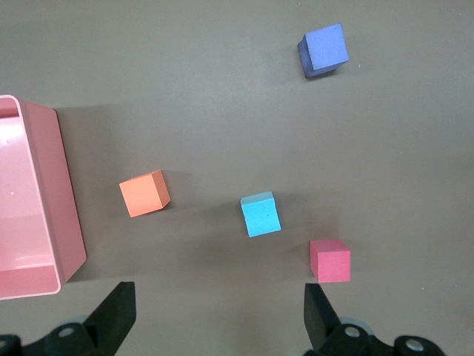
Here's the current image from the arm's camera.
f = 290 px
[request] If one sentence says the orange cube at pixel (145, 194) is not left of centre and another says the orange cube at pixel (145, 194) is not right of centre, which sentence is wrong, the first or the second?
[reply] The first.
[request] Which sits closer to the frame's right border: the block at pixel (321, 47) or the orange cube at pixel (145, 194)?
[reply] The block.
